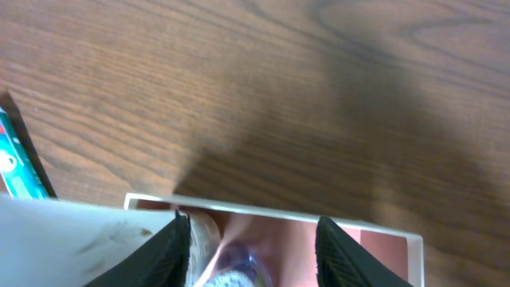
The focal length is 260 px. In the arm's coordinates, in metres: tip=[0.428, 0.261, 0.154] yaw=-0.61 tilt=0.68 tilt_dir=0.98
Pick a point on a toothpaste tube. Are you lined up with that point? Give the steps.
Toothpaste tube: pixel (24, 184)
Going straight down, the gripper lands at: (254, 220)
Error right in the picture ~ -0.220 m
Error up in the picture ~ 0.030 m
Picture right, in the arm's axes = (cos(yaw), sin(yaw)) = (cos(-0.61), sin(-0.61)) = (0.820, -0.573)
Picture up, in the arm's axes = (-sin(yaw), cos(yaw)) = (0.573, 0.820)
Move = error right * picture right + error up * picture up = -0.220 * (0.820, -0.573) + 0.030 * (0.573, 0.820) = (-0.163, 0.151) m
New position = tip + move = (0.428, 0.261) + (-0.163, 0.151) = (0.265, 0.412) m
Length of the move = sqrt((-0.163)**2 + 0.151**2) = 0.222 m
Lined up (within 0.02 m)? 0.222 >= 0.02, so no
